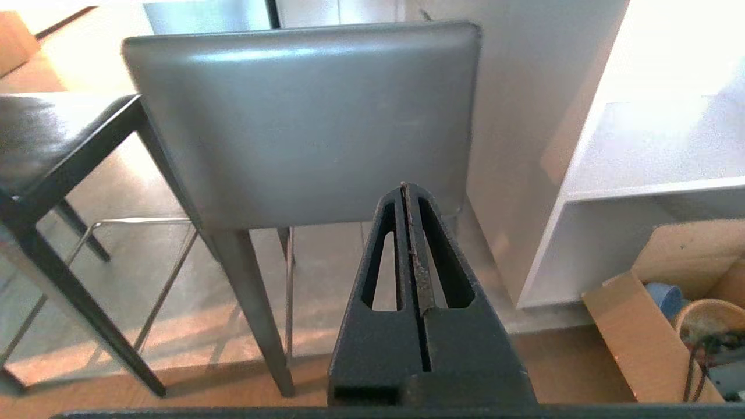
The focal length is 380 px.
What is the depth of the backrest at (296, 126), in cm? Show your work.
Physical span ~ 35.8 cm
Endpoints: (157, 134), (471, 117)
Apparent span = sqrt((471 - 157)**2 + (134 - 117)**2) = 314 px
Depth = focal length * physical span / apparent span = 380 * 35.8 / 314 = 43.3 cm
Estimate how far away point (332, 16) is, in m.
2.04
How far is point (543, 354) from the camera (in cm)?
92.8
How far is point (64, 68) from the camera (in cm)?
242.7
